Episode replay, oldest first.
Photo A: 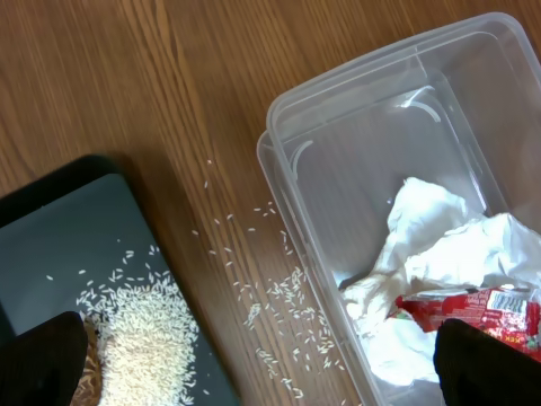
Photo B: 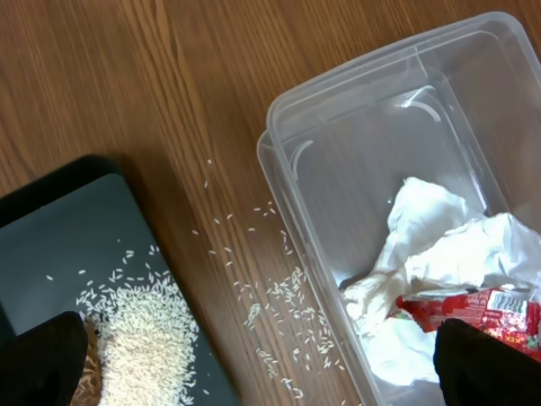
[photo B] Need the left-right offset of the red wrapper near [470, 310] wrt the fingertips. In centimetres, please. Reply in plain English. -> 16.6 cm right, approximately.
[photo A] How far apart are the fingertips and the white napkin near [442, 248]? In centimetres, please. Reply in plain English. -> About 24.7 cm.
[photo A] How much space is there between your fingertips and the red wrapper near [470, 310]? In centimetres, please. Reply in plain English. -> 26.1 cm away.
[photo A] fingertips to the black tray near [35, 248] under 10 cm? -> no
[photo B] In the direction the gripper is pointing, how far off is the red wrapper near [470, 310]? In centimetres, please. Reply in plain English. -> 15.4 cm in the pointing direction.
